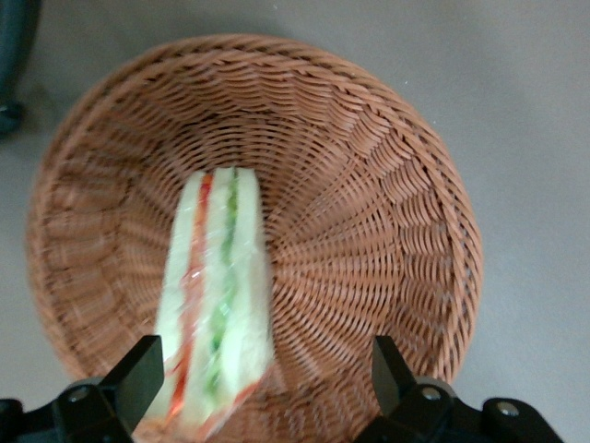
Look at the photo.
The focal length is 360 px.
Q: How far is the fingertip position from the sandwich at (217, 294) in millimetres? Return JSON.
A: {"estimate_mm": 42}
Q: Is the pointing axis of your fingers within 40 mm of the basket at (387, 194)? Return JSON.
A: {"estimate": false}
Q: Along the gripper's axis, how far is the basket at (387, 194) ahead of the jaws in millimetres? Return JSON.
A: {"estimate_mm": 89}
